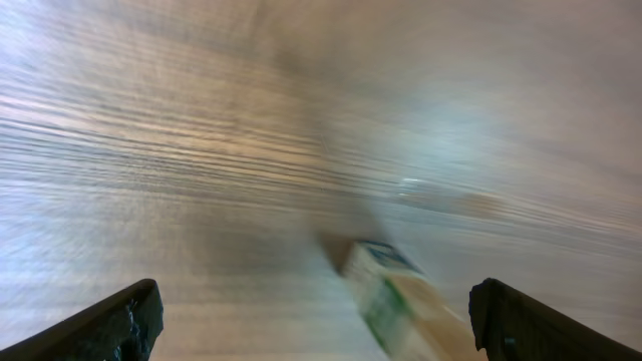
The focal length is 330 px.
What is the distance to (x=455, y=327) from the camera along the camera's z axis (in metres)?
0.15

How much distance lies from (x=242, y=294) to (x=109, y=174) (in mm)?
94

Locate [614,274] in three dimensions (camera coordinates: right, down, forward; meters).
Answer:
(0.296, 0.094, 0.326)

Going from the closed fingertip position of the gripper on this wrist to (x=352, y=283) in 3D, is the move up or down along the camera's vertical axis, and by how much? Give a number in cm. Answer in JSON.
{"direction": "down", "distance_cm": 2.8}

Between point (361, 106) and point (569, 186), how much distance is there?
194 millimetres

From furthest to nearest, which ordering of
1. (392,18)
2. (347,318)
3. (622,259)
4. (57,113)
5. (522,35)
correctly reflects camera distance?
1. (622,259)
2. (347,318)
3. (522,35)
4. (392,18)
5. (57,113)

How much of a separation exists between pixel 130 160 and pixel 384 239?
14.7 centimetres

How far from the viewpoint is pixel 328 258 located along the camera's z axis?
7.77 inches

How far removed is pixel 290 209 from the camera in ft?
0.58

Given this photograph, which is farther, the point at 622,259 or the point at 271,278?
the point at 622,259

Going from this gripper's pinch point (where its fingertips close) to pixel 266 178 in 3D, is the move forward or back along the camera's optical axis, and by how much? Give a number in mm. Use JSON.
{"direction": "forward", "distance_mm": 70}

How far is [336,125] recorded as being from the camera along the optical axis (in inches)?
6.58

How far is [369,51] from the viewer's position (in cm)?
15.9

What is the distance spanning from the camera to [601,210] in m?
0.28

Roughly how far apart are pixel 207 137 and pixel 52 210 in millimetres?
72

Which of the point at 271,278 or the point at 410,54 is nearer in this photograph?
the point at 410,54

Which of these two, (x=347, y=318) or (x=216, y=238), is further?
(x=347, y=318)

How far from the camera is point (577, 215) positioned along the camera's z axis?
0.875 feet

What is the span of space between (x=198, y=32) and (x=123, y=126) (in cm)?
5.0

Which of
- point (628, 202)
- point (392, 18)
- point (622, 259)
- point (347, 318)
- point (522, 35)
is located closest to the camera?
point (392, 18)

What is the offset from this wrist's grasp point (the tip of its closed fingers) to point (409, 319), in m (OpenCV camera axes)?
(0.042, 0.030, 0.054)

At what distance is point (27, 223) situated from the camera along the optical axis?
0.450ft

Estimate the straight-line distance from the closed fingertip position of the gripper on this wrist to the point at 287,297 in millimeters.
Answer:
111

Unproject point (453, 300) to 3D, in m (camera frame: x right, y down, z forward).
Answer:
(0.104, 0.093, 0.254)

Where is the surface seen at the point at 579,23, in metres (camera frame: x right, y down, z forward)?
(0.155, -0.095, 0.193)

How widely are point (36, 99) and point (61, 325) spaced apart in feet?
0.33

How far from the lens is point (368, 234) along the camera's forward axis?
20.1 cm
